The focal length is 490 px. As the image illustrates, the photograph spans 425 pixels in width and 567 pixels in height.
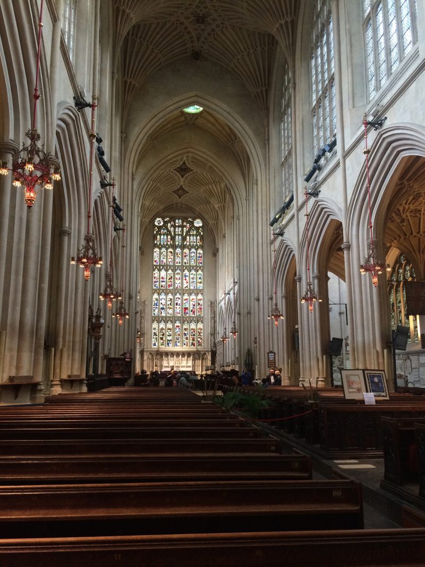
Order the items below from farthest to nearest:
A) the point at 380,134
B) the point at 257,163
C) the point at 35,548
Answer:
the point at 257,163 > the point at 380,134 > the point at 35,548

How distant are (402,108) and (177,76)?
58.2 ft

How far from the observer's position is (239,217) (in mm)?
32344

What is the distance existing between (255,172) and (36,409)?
22381mm

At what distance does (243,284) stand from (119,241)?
9.85m

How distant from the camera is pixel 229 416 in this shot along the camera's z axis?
227 inches

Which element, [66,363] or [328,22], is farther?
[328,22]

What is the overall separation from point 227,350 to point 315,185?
22610 mm

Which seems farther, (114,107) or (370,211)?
(114,107)

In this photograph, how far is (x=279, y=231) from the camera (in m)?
23.1

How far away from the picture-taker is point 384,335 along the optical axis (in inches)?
549

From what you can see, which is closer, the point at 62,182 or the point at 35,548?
the point at 35,548

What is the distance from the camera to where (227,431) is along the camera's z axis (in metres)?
4.43

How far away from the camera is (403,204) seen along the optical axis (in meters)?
19.2

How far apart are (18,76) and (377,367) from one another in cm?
1118

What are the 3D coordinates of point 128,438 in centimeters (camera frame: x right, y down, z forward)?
(-73, 136, 432)

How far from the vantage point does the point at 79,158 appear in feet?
46.7

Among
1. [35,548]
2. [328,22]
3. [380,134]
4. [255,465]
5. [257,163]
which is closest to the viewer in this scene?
[35,548]

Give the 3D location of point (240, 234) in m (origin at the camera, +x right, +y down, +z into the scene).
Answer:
(1.83, -3.20, 32.38)

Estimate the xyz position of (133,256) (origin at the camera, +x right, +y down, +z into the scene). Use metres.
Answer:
(-4.82, -1.62, 30.20)

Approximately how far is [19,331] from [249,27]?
20.0 m

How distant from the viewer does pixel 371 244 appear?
42.5 ft

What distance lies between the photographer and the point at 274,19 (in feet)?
70.3
